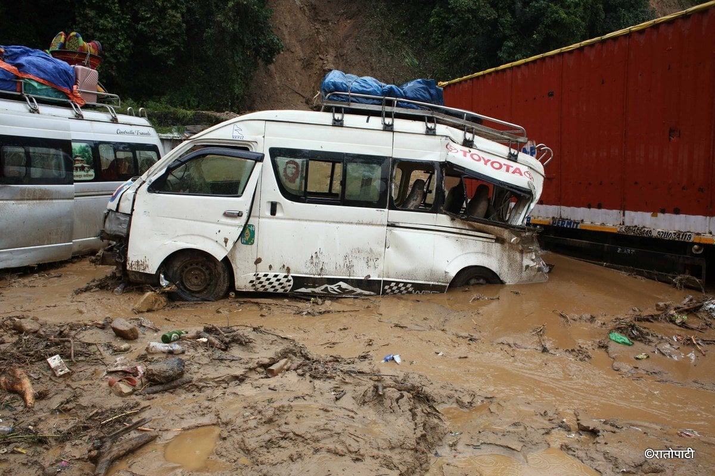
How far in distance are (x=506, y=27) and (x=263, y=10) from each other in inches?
347

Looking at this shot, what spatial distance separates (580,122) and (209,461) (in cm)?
800

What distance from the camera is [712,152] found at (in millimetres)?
6559

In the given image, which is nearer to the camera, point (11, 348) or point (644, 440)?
point (644, 440)

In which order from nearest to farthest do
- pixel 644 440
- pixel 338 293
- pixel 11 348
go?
pixel 644 440, pixel 11 348, pixel 338 293

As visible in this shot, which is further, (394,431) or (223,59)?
(223,59)

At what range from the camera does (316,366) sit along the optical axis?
4.33m

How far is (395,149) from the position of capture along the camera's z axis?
6.22m

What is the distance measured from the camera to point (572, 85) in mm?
8820

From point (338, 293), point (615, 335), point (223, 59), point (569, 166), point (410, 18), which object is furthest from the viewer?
point (410, 18)

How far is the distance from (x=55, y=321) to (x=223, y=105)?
15.1 metres

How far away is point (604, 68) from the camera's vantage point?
26.9 ft

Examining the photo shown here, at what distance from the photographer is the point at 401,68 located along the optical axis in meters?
23.4

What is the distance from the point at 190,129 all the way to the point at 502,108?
9.68 meters

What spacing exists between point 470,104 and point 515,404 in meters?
9.05

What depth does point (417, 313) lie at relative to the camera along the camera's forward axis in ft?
19.4

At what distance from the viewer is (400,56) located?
23.6m

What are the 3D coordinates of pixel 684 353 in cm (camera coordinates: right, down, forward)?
(327, 115, 510)

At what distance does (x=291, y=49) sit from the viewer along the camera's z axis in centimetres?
2328

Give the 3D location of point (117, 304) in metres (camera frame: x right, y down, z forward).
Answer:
(-2.76, 0.77, 5.89)

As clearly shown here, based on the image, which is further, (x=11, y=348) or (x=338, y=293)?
(x=338, y=293)

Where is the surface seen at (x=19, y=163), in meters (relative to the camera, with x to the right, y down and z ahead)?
(-4.75, -1.05, 7.18)

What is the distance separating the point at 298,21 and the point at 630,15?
1415 centimetres
